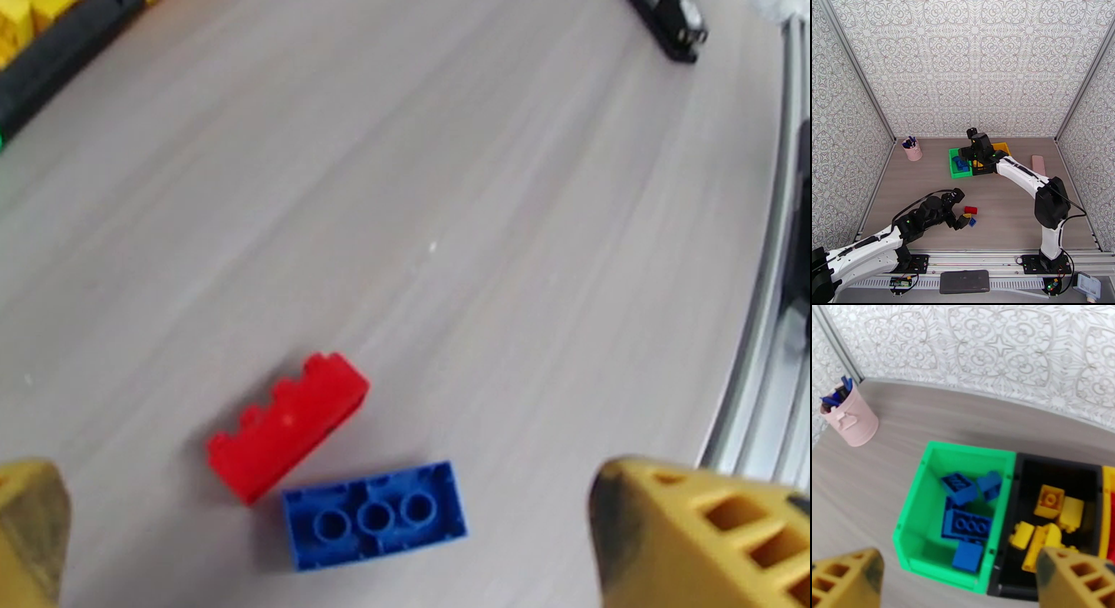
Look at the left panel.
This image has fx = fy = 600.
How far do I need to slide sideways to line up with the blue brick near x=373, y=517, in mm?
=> right by 19
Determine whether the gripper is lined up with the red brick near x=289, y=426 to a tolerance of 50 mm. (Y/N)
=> N.
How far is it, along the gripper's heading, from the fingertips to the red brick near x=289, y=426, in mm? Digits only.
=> 88
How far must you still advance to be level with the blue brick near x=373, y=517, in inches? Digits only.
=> 2.7
